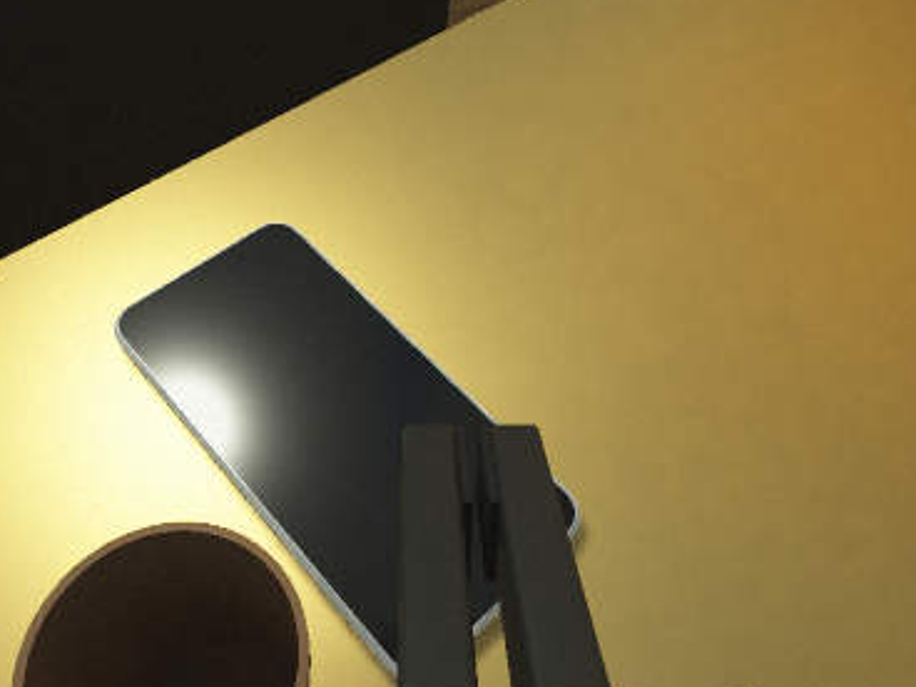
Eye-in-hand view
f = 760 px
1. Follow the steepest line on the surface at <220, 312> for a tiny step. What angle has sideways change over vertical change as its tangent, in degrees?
90
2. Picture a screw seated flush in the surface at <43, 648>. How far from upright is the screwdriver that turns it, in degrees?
87
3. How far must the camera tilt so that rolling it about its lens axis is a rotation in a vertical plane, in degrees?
58
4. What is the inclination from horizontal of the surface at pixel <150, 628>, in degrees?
83
